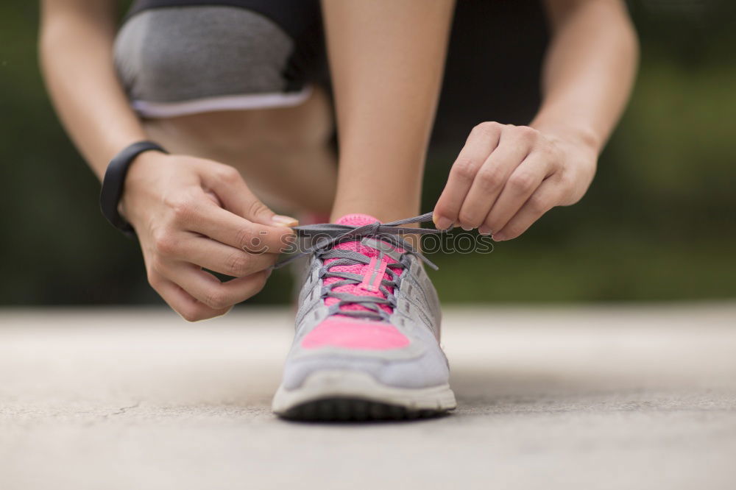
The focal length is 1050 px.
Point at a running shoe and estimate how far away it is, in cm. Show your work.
Location: (366, 329)
Opposite edges: (363, 419), (367, 215)
Span in the image = sqrt((367 - 363)^2 + (419 - 215)^2) = 204 px
Real span ≈ 11.3 cm
Distance = focal length * real span / span in the image = 1050 * 11.3 / 204 = 58.2 cm
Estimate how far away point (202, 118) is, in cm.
85.2
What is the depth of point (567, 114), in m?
0.69
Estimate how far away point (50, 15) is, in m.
0.84
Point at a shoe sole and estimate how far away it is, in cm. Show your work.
Location: (359, 399)
Opposite edges: (274, 397), (455, 400)
Span in the image = sqrt((455 - 274)^2 + (400 - 397)^2) = 181 px
Real span ≈ 9.6 cm
Distance = focal length * real span / span in the image = 1050 * 9.6 / 181 = 55.7 cm
